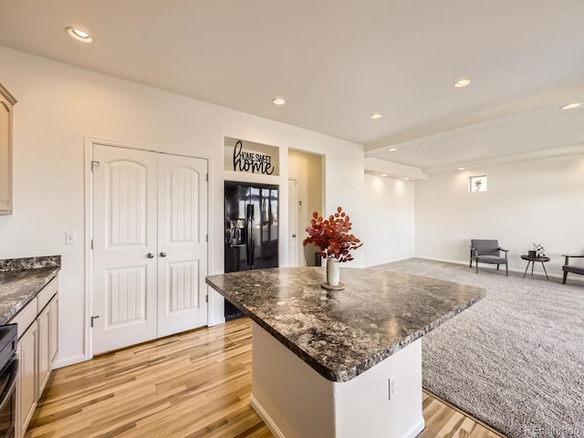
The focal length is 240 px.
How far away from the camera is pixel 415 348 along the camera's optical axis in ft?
4.72

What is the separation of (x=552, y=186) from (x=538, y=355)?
17.0ft

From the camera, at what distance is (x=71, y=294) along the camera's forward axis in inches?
89.1

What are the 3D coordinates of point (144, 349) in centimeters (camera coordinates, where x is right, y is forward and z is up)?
(-153, 252, -135)

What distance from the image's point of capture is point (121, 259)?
2500mm

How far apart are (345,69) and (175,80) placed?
1.73 metres

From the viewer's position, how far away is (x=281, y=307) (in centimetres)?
127

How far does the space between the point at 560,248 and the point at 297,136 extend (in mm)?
6455

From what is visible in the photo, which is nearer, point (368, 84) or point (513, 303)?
point (368, 84)

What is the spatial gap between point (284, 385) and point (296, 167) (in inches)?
157

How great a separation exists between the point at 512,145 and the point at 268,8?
5560mm

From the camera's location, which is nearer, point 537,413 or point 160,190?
point 537,413

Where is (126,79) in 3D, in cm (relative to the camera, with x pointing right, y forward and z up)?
(-171, 251, 144)

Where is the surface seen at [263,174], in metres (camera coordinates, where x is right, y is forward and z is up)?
(-0.41, 3.51, 0.64)

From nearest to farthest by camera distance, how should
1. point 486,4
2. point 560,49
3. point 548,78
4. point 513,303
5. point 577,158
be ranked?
point 486,4, point 560,49, point 548,78, point 513,303, point 577,158

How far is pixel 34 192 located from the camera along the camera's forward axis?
2.12 metres

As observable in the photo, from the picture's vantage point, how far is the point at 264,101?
2979mm

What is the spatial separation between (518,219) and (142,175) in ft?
26.2

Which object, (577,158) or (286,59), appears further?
(577,158)

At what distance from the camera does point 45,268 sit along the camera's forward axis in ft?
6.88

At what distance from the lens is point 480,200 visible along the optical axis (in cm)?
663

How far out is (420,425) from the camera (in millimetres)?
1519

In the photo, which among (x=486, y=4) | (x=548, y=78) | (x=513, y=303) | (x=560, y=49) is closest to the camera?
(x=486, y=4)
